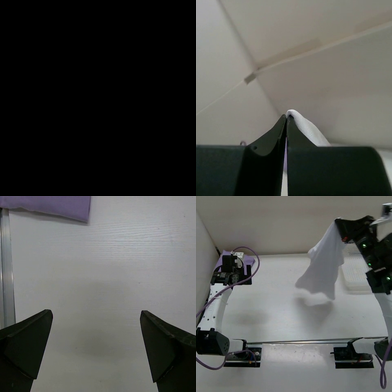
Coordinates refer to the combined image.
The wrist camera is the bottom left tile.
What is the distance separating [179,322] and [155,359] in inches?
11.62

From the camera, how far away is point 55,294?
0.385m

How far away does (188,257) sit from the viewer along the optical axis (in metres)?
0.344

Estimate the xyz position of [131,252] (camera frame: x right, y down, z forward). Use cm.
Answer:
(7.5, -9.2, 35.5)

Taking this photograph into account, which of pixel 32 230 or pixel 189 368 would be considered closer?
pixel 189 368

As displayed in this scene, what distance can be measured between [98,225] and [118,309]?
0.193m

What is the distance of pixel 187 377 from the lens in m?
0.068

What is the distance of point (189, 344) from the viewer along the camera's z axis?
6.8cm

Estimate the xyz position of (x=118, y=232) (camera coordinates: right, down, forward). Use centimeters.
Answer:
(4.6, -13.5, 35.3)

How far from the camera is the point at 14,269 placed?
1.274 feet

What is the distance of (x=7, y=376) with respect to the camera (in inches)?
3.26

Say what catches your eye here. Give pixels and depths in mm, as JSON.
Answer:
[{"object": "aluminium rail", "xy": [2, 265], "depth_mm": 397}]

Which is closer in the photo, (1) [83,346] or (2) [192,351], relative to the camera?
(2) [192,351]

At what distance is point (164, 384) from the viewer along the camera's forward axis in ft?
0.299

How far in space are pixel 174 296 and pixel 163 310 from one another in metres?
0.040

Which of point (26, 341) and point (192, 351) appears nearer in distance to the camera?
point (192, 351)

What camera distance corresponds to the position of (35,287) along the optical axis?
1.274ft

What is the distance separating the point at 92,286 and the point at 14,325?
0.906 feet
